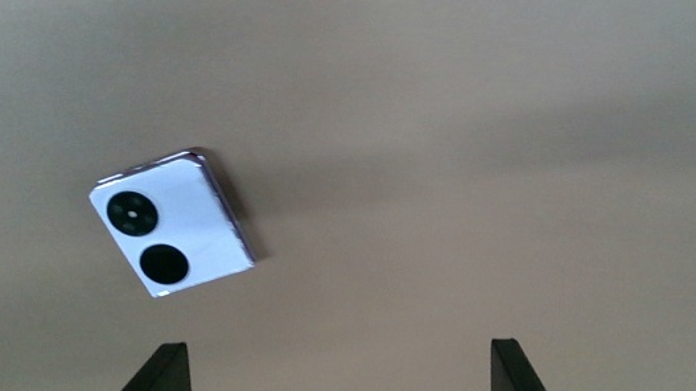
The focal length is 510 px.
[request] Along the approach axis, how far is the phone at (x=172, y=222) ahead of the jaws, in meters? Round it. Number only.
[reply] 0.15
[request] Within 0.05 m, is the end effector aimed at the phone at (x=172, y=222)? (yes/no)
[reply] No
